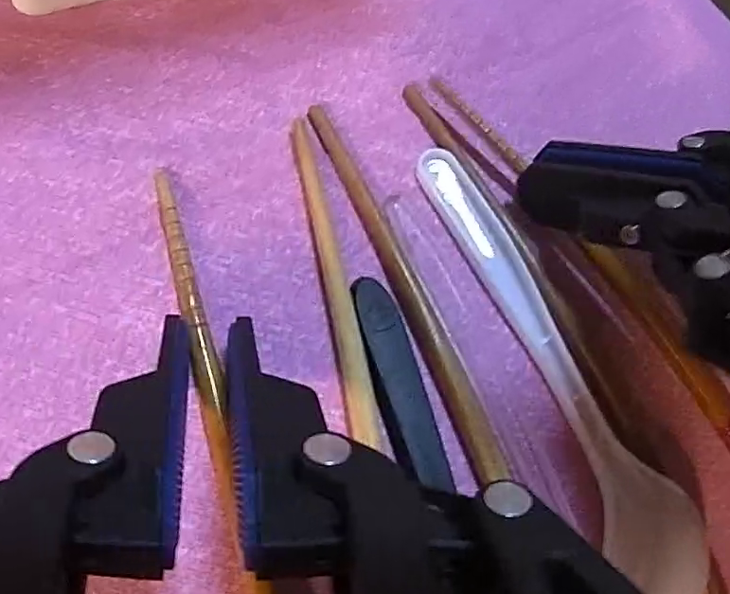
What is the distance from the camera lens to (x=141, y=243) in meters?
0.133

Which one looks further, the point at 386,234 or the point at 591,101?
the point at 591,101

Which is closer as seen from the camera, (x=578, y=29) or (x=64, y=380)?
(x=64, y=380)

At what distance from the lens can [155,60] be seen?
154 millimetres

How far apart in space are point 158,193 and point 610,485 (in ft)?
0.478

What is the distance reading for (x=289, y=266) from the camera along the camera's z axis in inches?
5.62

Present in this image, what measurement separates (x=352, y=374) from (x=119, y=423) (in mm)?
60

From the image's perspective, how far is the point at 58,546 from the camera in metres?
0.061

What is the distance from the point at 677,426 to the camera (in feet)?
0.529

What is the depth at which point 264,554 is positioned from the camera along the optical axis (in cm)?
7.2

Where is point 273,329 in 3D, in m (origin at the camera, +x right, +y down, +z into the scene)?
(-0.021, 0.008, 0.136)

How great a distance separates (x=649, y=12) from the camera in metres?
0.248

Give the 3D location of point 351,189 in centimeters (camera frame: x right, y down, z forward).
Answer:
(-0.3, -2.9, 15.5)

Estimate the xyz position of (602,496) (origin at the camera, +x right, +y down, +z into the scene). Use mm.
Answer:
(68, 56, 145)

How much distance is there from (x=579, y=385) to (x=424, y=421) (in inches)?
1.95

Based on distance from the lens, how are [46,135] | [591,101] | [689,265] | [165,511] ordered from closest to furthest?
[165,511]
[689,265]
[46,135]
[591,101]

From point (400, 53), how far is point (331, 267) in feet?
0.274

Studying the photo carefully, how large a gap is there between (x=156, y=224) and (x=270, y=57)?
67 mm

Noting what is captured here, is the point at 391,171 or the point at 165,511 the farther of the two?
the point at 391,171

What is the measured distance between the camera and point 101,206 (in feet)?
0.436

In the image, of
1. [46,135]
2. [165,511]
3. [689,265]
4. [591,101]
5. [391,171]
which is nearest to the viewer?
[165,511]

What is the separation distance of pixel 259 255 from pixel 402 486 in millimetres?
78

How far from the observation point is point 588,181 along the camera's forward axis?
5.69 inches
